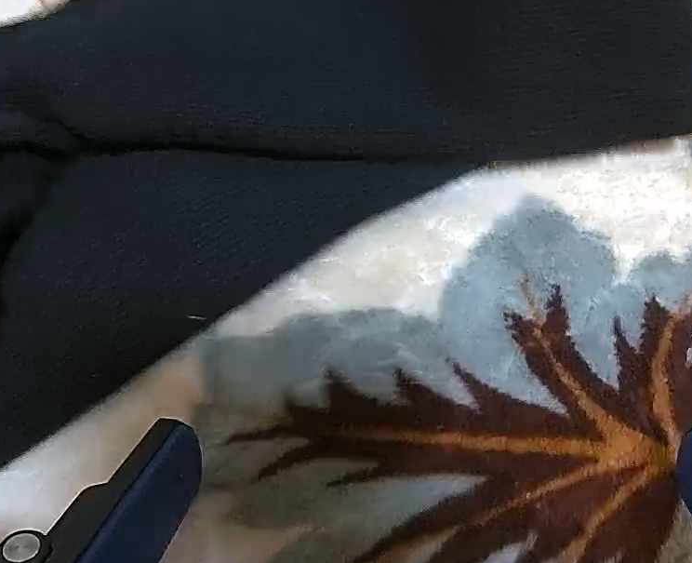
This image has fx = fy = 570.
what is distance of the point at (x=645, y=368) to the camera
Reply in plain English.
Answer: Roughly 0.119 m from the viewpoint.
Out of the point at (x=112, y=434) and the point at (x=12, y=170), which is closer in? Reply in plain English.
Answer: That's the point at (x=112, y=434).
Please tell me whether the point at (x=599, y=540) or the point at (x=233, y=73) is farther from the camera. Reply in plain English.
Answer: It would be the point at (x=233, y=73).
How far is the point at (x=645, y=368) to the point at (x=233, y=73)? Reply in plain English.
Answer: Looks like 0.134 m.
Where along the depth axis is the point at (x=370, y=199), counting from the camera? Reply in plain English.
Answer: It's about 0.151 m away.
distance camera the point at (x=257, y=432)
Reply in plain English.
Answer: It's roughly 0.120 m from the lens.
In the actual world, the point at (x=599, y=540) is how far from the point at (x=112, y=434)? Reply in plain English.
Answer: Around 0.108 m, point to point.
